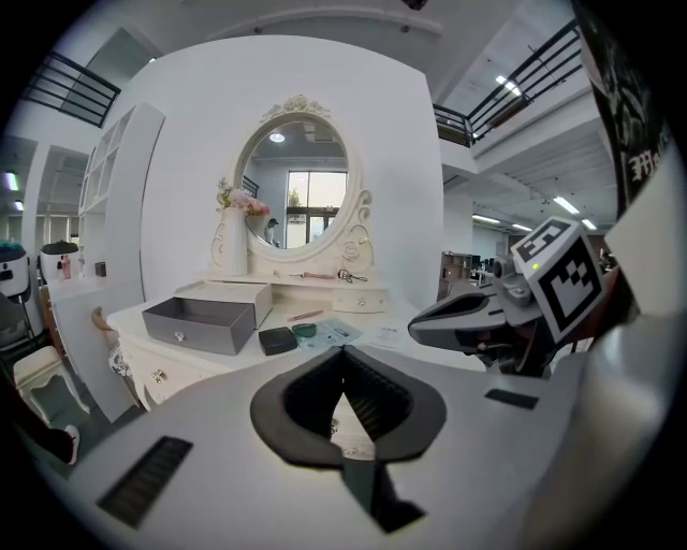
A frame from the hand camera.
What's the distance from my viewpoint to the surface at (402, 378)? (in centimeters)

About 6.8 centimeters.

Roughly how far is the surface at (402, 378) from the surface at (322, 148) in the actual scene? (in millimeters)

About 740 millimeters.

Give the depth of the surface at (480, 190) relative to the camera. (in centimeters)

About 270.5 centimeters.

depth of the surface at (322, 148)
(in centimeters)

About 55.7 centimeters.

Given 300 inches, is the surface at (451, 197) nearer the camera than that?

Yes.

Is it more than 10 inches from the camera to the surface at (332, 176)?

Yes.

